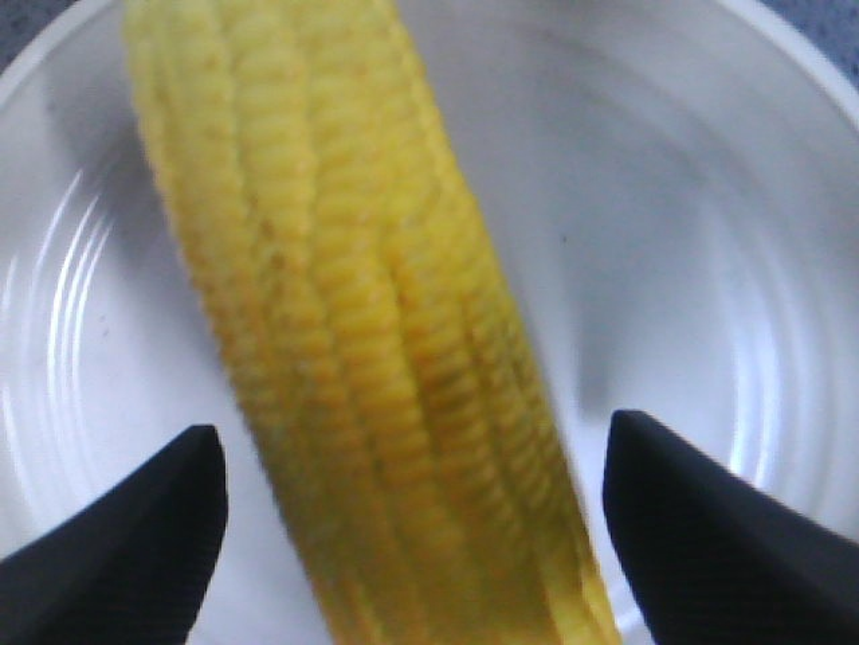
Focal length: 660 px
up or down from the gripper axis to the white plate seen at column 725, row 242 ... Up.
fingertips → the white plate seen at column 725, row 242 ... 7 cm.
